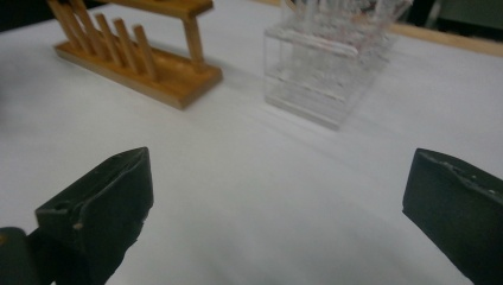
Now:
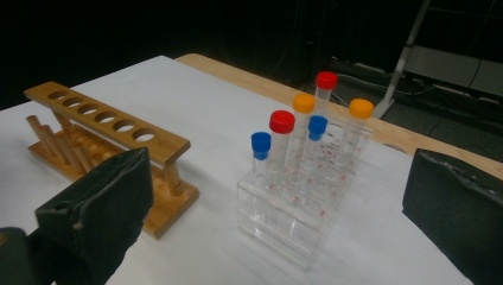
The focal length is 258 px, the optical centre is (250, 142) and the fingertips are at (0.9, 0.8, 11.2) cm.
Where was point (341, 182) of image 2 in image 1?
[378, 34]
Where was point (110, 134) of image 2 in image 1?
[130, 1]
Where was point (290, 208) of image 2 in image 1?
[326, 42]
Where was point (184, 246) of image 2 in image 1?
[209, 114]
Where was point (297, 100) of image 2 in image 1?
out of view
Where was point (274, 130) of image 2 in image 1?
out of view
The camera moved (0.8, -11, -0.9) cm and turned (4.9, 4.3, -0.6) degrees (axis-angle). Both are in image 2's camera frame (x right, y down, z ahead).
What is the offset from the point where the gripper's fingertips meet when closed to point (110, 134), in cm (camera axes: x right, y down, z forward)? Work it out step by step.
Match in image 1: (130, 1)
Lens distortion: small
Without the rotation = (130, 1) rotated by (-4.9, -4.3, 0.6) degrees = (113, 22)
Shift in y = 22 − 134 = -112 px
Pixels from centre = 22 − 142 = -120 px
Depth = (focal length × move down − pixels from centre × move ahead) ÷ shift = (258 × (-11) − (-120) × (-0.9)) ÷ (-112) = (-2838 − 108) ÷ (-112) = -2946 ÷ (-112) = 26.3 cm
Right of the camera = (x − centre x) × depth ÷ focal length = (110 − 250) × 26.3 ÷ 258 = -14.3 cm
Down from the camera = (y − centre y) × depth ÷ focal length = (134 − 142) × 26.3 ÷ 258 = -0.8 cm
From the fingertips = (right, down, depth) − fingertips = (-14.3, -0.8, 26.3) − (0.9, 0.8, 11.2) = (-15.2, -1.6, 15.1) cm
Is that point where the fingertips would close? no
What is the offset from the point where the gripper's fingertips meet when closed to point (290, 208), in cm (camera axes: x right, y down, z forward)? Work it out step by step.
Match in image 1: (326, 42)
Lens distortion: small
Without the rotation = (326, 42) rotated by (-4.9, -4.3, 0.6) degrees = (304, 69)
Shift in y = 69 − 208 = -139 px
Pixels from centre = 69 − 142 = -73 px
Depth = (focal length × move down − pixels from centre × move ahead) ÷ shift = (258 × (-11) − (-73) × (-0.9)) ÷ (-139) = (-2838 − 65.7) ÷ (-139) = -2903.7 ÷ (-139) = 20.9 cm
Right of the camera = (x − centre x) × depth ÷ focal length = (290 − 250) × 20.9 ÷ 258 = 3.2 cm
Down from the camera = (y − centre y) × depth ÷ focal length = (208 − 142) × 20.9 ÷ 258 = 5.3 cm
From the fingertips = (right, down, depth) − fingertips = (3.2, 5.3, 20.9) − (0.9, 0.8, 11.2) = (2.3, 4.5, 9.7) cm
Is that point where the fingertips would close? no
